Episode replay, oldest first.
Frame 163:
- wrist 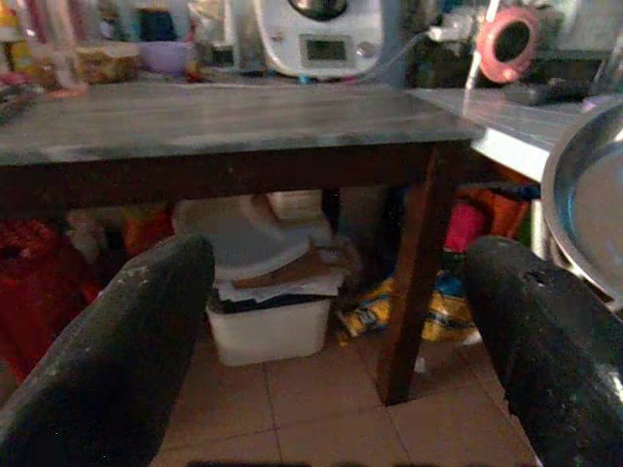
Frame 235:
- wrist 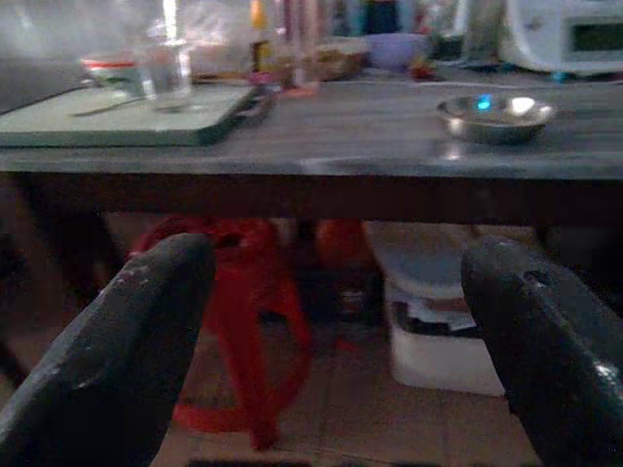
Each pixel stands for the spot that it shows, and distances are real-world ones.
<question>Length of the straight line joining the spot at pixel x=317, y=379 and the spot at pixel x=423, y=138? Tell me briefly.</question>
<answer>About 73.4 centimeters, straight-line.</answer>
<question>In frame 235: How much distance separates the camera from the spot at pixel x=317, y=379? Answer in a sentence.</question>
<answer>The camera is 101.0 centimeters from the spot at pixel x=317, y=379.</answer>
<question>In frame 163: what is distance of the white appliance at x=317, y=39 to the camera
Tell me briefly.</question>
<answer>About 87.2 centimeters from the camera.</answer>
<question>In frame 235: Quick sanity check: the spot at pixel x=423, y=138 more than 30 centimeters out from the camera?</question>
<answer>yep</answer>
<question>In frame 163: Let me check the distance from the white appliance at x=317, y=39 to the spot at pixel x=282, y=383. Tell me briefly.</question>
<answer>Around 83.8 centimeters, point to point.</answer>
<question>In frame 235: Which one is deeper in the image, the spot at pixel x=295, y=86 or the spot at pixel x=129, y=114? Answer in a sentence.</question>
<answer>I think the spot at pixel x=295, y=86.</answer>
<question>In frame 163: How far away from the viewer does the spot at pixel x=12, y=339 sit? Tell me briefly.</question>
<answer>About 66.3 centimeters from the camera.</answer>
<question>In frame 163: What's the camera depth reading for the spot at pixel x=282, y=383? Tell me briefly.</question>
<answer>102.8 centimeters, roughly.</answer>
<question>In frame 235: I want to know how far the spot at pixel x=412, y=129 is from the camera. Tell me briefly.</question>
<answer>50.4 centimeters.</answer>
